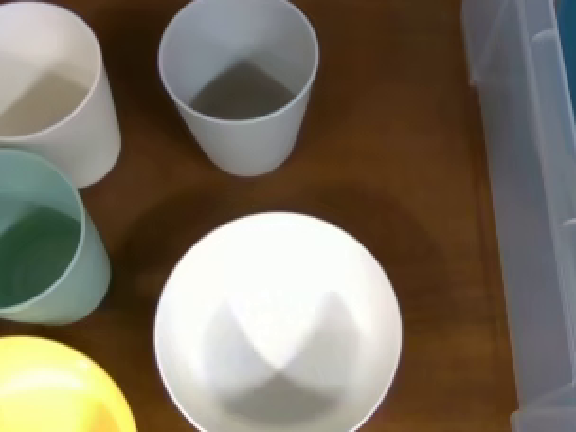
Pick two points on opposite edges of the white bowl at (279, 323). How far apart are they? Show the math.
Actual size ≈ 12.1 cm
Edge pixels: (156, 335), (400, 335)
Size in pixels = 400 - 156 = 244 px
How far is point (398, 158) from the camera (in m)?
0.378
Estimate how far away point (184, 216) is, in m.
0.362
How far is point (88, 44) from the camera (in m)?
0.305
